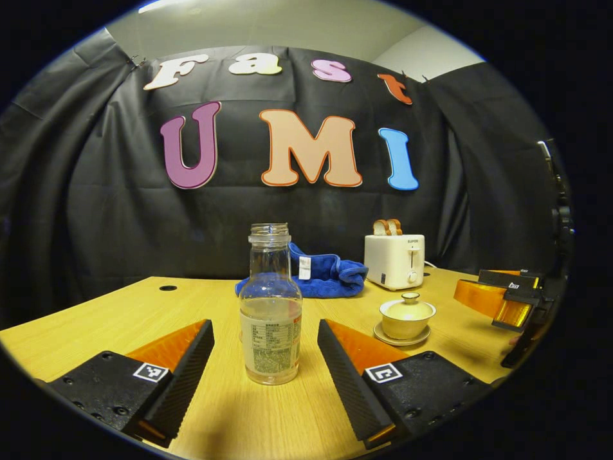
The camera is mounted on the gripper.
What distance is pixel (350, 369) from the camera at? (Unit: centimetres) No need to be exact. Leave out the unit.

8

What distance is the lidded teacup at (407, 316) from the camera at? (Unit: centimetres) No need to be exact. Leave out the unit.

23

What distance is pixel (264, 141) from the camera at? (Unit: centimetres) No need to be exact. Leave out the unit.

59

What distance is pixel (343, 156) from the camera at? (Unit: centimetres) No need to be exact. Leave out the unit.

64

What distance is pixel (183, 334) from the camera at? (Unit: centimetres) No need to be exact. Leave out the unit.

10

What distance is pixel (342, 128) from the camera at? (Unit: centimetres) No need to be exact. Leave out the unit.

64

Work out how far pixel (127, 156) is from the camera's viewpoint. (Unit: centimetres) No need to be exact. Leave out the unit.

48

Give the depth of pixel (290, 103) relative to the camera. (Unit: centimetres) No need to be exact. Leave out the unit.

61

